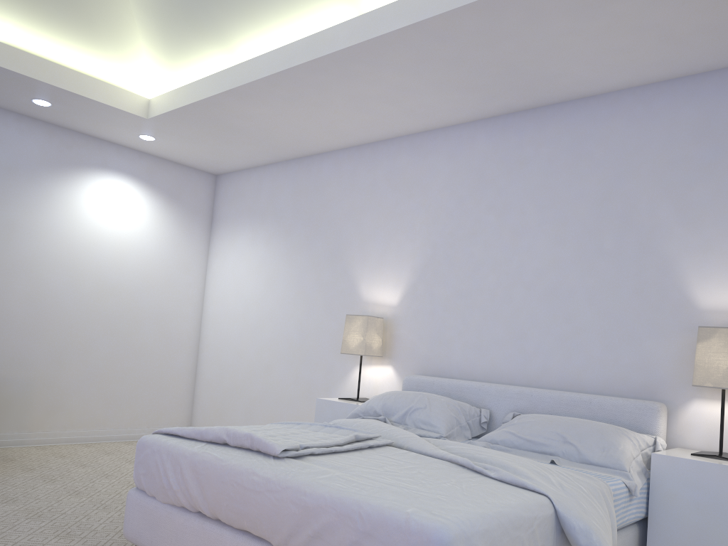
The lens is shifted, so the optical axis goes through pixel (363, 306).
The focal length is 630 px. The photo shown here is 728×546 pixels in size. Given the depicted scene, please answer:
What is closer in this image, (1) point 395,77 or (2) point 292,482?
(2) point 292,482

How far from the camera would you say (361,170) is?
15.6 ft

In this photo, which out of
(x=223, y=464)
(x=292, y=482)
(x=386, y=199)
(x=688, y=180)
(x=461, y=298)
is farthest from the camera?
(x=386, y=199)

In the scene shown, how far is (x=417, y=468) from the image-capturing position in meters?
2.34

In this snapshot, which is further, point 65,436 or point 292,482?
point 65,436

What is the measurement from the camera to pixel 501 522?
184 cm

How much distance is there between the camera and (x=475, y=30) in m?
2.99

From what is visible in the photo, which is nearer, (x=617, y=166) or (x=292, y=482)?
(x=292, y=482)

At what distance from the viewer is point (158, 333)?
18.5 feet

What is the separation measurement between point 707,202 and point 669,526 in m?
1.58

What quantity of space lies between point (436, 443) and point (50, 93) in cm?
350

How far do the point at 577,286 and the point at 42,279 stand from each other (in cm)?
394

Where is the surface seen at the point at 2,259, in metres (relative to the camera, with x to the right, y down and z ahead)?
(-2.68, -0.35, 4.67)

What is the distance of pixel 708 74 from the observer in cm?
319

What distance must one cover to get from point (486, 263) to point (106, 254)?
10.5 feet

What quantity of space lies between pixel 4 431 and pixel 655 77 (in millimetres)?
4927

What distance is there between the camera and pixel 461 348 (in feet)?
13.1

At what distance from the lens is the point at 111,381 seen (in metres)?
5.32

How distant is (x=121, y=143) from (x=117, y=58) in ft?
3.28

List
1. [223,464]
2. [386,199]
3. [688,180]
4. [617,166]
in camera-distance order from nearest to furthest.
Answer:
[223,464] < [688,180] < [617,166] < [386,199]

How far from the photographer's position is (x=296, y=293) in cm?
510

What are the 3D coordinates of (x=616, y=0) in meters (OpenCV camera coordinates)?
(1.07, -1.29, 2.65)

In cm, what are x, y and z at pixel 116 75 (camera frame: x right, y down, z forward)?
(-177, -166, 450)
